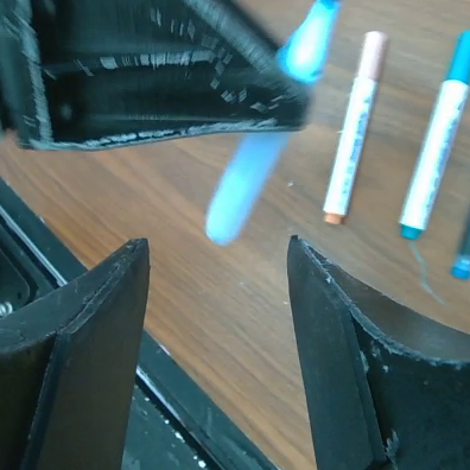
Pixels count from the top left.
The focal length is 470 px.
The salmon-ended pen at <375, 42> would linger in the frame longest under a pan in which direction, right or left?
A. right B. left
=> A. right
Would the salmon-ended pen at <375, 42> need a longer hook than the teal-ended pen at <302, 57> to pull it in to the camera?
A. yes B. no
=> A. yes
Swinging the camera to the left, is the salmon-ended pen at <375, 42> lost from view earlier or later than the middle of the current shot?
A. earlier B. later
=> A. earlier
Using a camera frame where z increases straight out from the lens, is the z value of the teal-ended pen at <302, 57> smaller than that of the salmon-ended pen at <375, 42>?
A. yes B. no
=> A. yes
